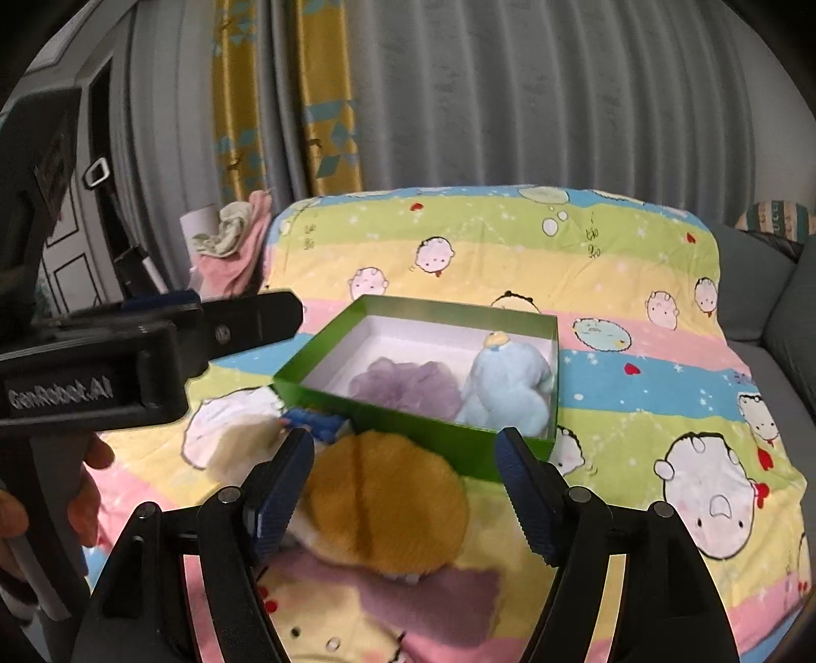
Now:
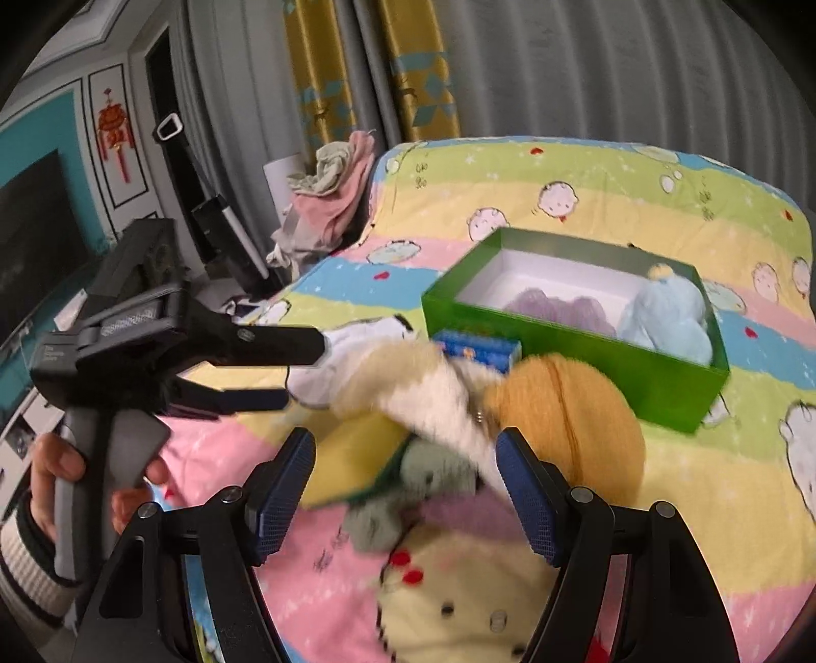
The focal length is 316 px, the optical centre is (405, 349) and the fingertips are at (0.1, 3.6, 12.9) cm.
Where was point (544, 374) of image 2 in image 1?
[348, 455]
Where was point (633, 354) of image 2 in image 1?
[445, 430]
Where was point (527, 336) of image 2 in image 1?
[356, 413]
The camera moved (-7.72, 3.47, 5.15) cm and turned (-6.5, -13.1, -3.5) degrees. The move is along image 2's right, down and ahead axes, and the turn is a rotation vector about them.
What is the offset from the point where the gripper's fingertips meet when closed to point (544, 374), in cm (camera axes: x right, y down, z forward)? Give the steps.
In image 1: (348, 455)
Lens distortion: too large to triangulate
Depth ≈ 17.5 cm
Right of the camera ≈ 8.4 cm
Down from the camera ≈ 1.5 cm
Offset = (right, down, depth) - fingertips = (8.4, 1.5, 17.5) - (0.1, 3.6, 12.9) = (8.3, -2.1, 4.6) cm
Between the fingers? no
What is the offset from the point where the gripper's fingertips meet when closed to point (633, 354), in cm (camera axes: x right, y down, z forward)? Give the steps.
In image 1: (445, 430)
Lens distortion: too large to triangulate
Depth ≈ 17.8 cm
Right of the camera ≈ 15.9 cm
Down from the camera ≈ 0.4 cm
Offset = (right, down, depth) - fingertips = (15.9, 0.4, 17.8) - (0.1, 3.6, 12.9) = (15.8, -3.2, 4.9) cm
Between the fingers? no
